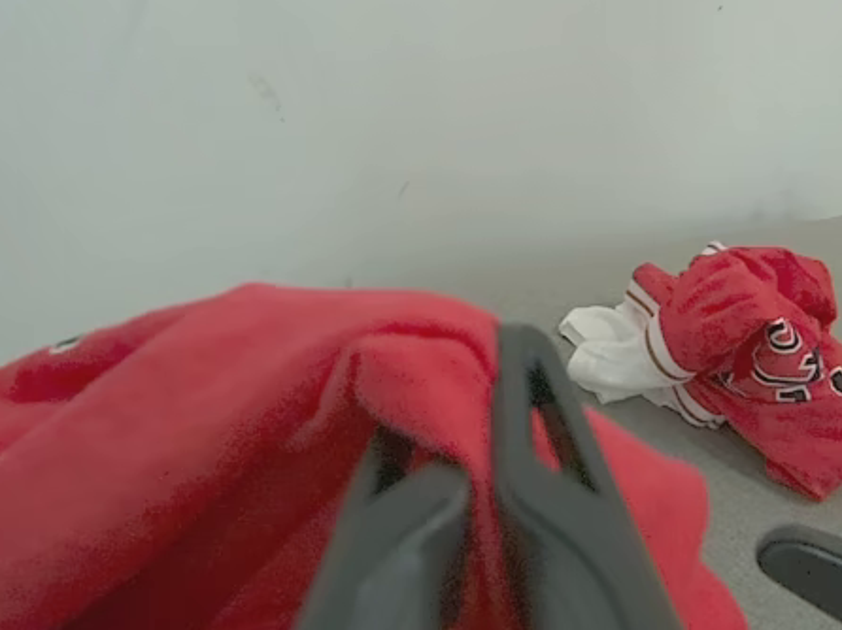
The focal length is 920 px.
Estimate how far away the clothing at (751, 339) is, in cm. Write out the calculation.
True span ≈ 12.1 cm
Opposite edges: (711, 425), (792, 252)
Span in pixels = √((792 − 711)² + (425 − 252)²) = 191 px
Depth = focal length × true span ÷ span in pixels = 920 × 12.1 ÷ 191 = 58.3 cm
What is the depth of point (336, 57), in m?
0.682
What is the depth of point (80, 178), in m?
0.592
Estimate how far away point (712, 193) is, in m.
1.215
